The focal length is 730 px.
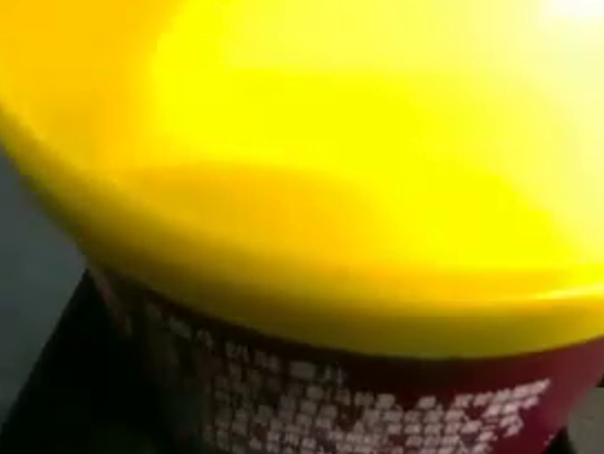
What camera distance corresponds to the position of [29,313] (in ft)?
0.939

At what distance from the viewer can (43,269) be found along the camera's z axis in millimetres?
297

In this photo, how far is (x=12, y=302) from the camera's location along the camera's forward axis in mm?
289

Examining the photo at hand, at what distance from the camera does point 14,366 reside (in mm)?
273

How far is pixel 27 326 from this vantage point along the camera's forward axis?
0.927 ft

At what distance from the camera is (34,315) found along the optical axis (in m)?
0.286
